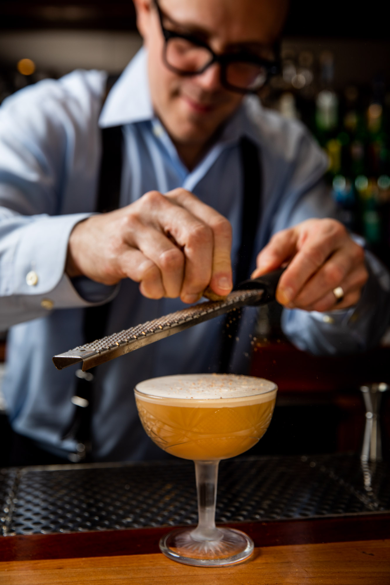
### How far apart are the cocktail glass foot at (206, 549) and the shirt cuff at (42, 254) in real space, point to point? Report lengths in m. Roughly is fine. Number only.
0.30

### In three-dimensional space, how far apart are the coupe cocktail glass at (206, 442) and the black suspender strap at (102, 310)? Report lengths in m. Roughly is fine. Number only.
0.32

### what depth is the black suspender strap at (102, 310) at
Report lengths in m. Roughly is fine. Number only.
0.89

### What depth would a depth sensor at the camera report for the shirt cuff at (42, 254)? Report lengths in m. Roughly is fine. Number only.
0.75

